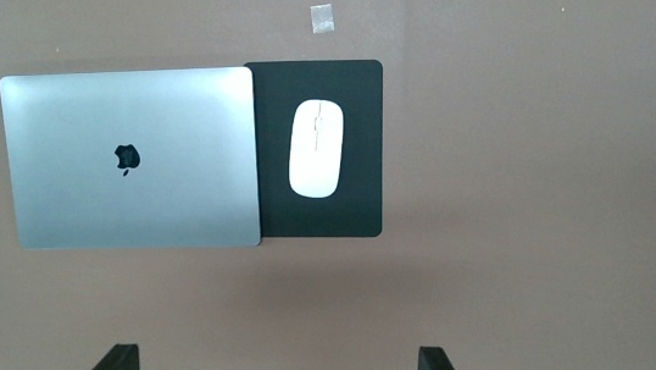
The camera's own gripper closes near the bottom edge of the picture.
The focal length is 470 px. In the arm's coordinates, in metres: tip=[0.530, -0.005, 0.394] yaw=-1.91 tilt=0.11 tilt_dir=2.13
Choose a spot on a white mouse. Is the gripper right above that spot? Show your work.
White mouse: at (318, 123)
Spot straight below the gripper: (325, 172)
Gap right in the picture: about -0.007 m
Gap up in the picture: about 0.056 m
Picture right, in the arm's axes = (cos(yaw), sin(yaw)) = (cos(-1.91), sin(-1.91)) = (-0.333, -0.943)
Picture up, in the arm's axes = (-sin(yaw), cos(yaw)) = (0.943, -0.333)
Move = gap right * picture right + gap up * picture up = -0.007 * (-0.333, -0.943) + 0.056 * (0.943, -0.333) = (0.055, -0.012) m
New position = tip + move = (0.530, -0.005) + (0.055, -0.012) = (0.585, -0.017) m
Length of the move = sqrt(0.055^2 + (-0.012)^2) = 0.056 m
Lined up (within 0.02 m)? 0.056 >= 0.02, so no
